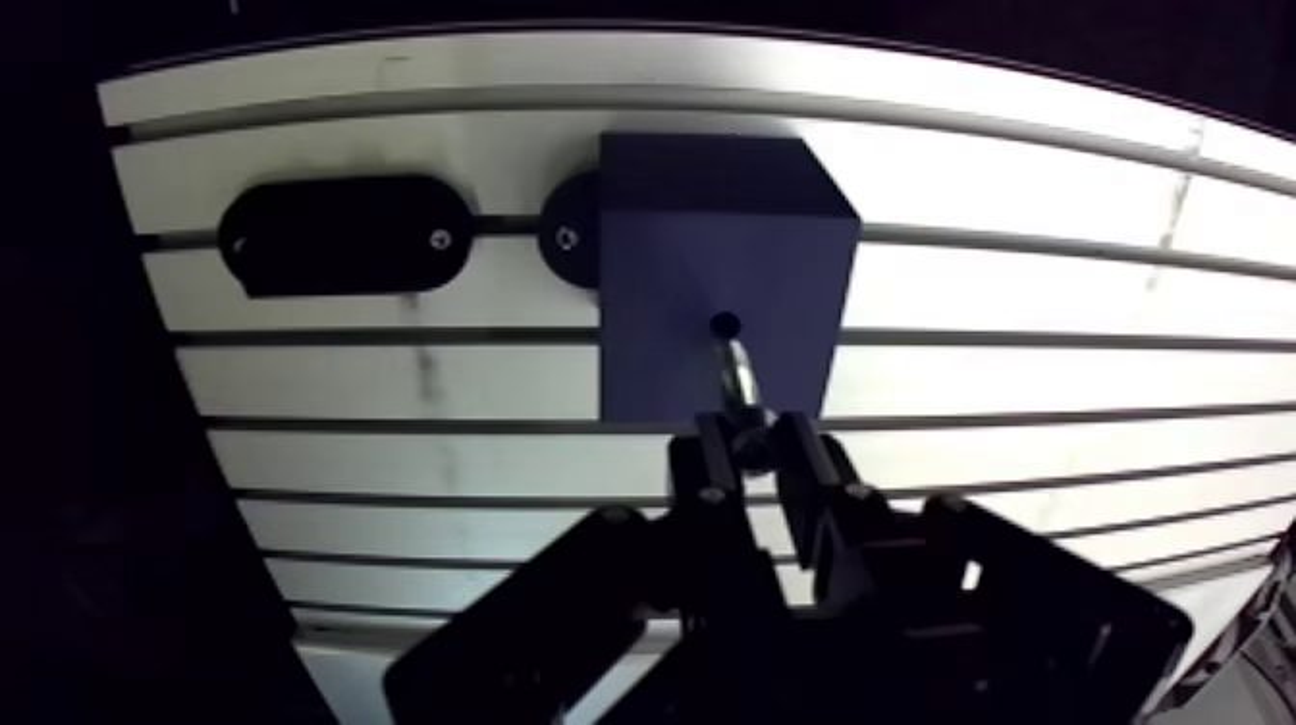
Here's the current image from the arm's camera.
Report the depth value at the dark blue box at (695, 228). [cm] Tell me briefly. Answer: 20.1cm, roughly.
